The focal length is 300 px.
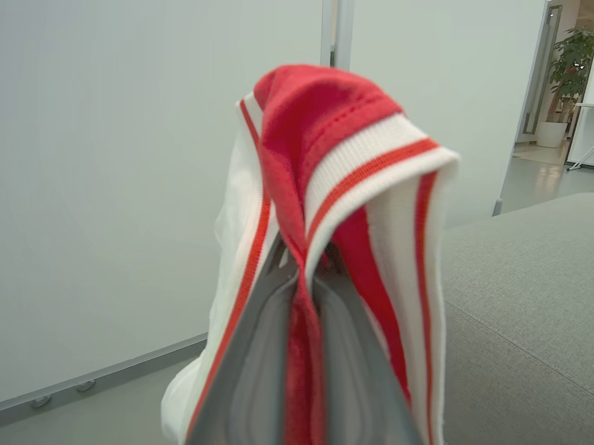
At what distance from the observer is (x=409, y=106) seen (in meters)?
0.84

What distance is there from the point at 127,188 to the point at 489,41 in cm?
111.7

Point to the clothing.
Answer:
(331, 124)

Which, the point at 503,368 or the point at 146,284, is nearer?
the point at 503,368

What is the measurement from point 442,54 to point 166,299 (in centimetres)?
96.2

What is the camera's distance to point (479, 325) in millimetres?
425

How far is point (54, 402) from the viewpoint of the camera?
62.1 cm

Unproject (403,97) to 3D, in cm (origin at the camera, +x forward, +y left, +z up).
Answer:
(82.0, -29.3, 34.2)

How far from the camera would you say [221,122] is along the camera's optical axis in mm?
595

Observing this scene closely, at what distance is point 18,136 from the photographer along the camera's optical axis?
17.14 inches

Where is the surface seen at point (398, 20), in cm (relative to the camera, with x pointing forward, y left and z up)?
(71.9, -24.9, 49.8)

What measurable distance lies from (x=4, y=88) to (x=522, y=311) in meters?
0.80

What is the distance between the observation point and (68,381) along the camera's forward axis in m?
0.59

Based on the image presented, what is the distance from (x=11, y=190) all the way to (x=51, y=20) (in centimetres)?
26.4

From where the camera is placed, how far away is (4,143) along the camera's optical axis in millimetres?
428

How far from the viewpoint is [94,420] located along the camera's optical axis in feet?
1.94
